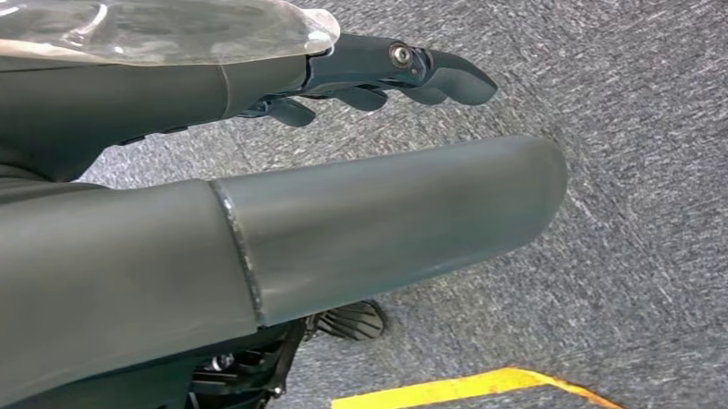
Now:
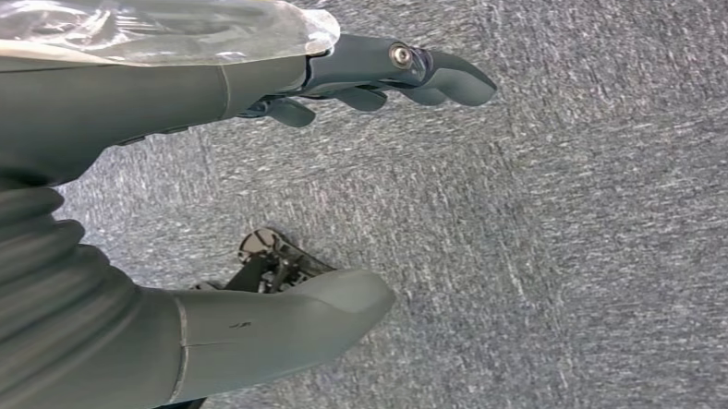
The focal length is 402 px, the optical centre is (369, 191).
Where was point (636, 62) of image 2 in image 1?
out of view
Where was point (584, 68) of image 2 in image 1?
out of view
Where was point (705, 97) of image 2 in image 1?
out of view
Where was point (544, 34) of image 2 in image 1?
out of view
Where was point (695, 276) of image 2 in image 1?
out of view
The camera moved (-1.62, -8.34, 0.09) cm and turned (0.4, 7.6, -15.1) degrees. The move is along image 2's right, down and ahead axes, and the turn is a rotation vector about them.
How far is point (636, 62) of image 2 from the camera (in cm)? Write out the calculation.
In image 1: out of view, so can't triangulate
Estimated depth ≈ 72.7 cm
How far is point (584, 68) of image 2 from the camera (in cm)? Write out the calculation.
In image 1: out of view, so can't triangulate
Estimated depth ≈ 74.9 cm
